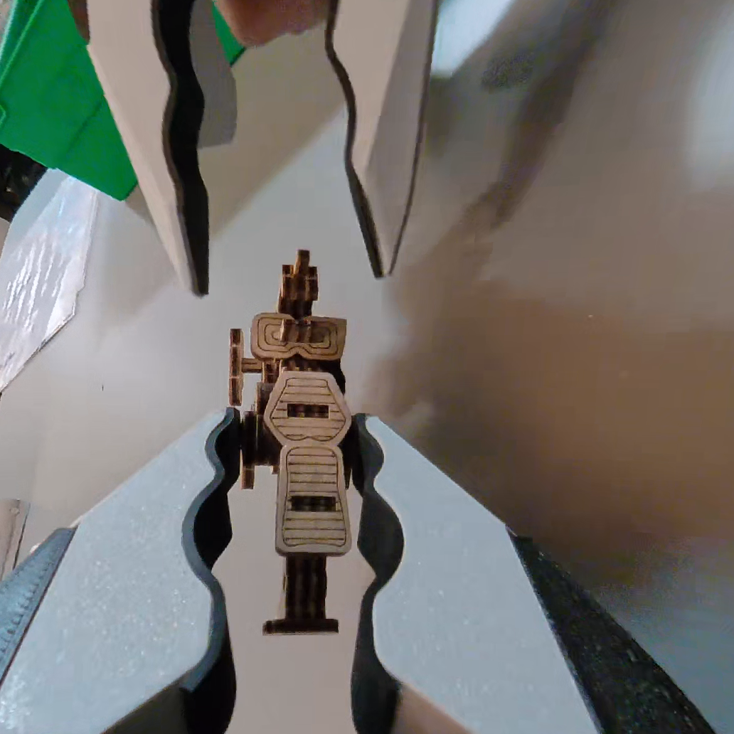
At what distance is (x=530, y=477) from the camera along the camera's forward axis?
147 millimetres

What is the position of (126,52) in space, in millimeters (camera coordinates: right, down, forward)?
(-60, -73, 150)

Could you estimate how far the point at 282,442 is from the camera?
120mm

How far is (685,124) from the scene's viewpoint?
16.6 cm

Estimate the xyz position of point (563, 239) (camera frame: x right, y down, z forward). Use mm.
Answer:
(52, -31, 174)

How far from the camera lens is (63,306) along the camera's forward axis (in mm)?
469

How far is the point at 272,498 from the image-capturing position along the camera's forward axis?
205 millimetres

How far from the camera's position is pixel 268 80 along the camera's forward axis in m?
0.35

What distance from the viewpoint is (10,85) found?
368 mm

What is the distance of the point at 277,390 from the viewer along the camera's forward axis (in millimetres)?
126

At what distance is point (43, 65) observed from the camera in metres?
0.36
